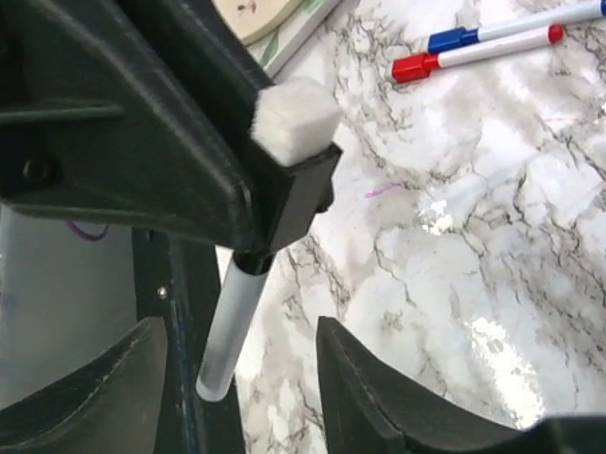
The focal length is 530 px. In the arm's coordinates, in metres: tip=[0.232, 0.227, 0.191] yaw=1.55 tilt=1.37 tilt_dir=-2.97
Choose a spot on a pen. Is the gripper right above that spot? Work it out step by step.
Pen: pixel (595, 8)
Spot straight below the gripper: (492, 400)
Offset right in the image ~ 0.097 m
Offset up in the image ~ 0.188 m
Image right, in the arm's axes = (cos(yaw), sin(yaw)) = (cos(1.55), sin(1.55)) = (0.021, 1.000)
Image up, in the arm's axes = (-sin(yaw), cos(yaw)) = (-1.000, 0.021)
Move = offset right * image right + offset up * image up = 0.097 * (0.021, 1.000) + 0.188 * (-1.000, 0.021) = (-0.186, 0.101) m
Target = tip + move = (0.232, 0.227) + (-0.186, 0.101) = (0.046, 0.328) m
Length of the move = sqrt((-0.186)**2 + 0.101**2) = 0.212 m
Lined up (within 0.02 m)? 0.212 >= 0.02, so no
